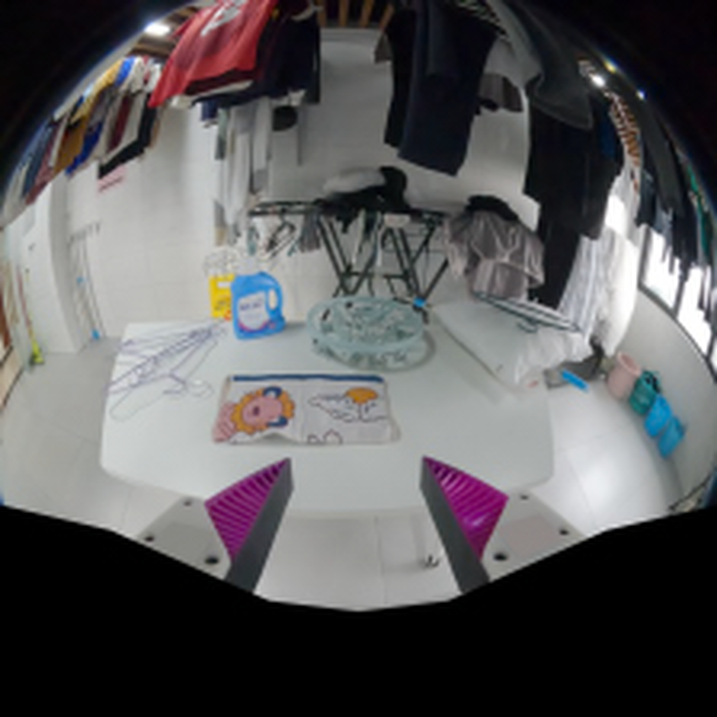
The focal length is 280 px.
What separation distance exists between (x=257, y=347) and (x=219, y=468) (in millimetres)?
390

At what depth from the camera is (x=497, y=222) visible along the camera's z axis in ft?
3.736

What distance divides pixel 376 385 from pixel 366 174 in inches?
46.91

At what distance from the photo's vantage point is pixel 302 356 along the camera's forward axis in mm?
707

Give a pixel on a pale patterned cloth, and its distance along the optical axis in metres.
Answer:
(318, 411), 0.538 metres

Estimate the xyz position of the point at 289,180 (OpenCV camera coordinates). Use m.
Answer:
(-0.423, -1.079, 1.428)

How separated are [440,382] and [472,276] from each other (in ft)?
2.771

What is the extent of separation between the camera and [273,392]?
57.2 cm

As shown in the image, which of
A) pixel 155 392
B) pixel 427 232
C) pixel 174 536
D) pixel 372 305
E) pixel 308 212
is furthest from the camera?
pixel 427 232

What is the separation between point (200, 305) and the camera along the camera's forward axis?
1.854 meters

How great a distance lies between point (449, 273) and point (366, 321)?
1339 millimetres

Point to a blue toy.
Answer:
(657, 417)

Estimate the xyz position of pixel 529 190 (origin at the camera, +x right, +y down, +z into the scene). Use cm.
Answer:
(90.9, -88.9, 107.2)

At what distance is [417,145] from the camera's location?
15.59 inches

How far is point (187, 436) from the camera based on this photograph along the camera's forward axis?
448 mm

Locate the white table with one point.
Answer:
(481, 417)

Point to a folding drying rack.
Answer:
[340, 267]

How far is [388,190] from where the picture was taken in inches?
50.15

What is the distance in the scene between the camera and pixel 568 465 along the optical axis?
1.284 meters

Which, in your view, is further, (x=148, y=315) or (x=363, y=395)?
(x=148, y=315)

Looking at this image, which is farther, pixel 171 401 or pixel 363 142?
pixel 363 142
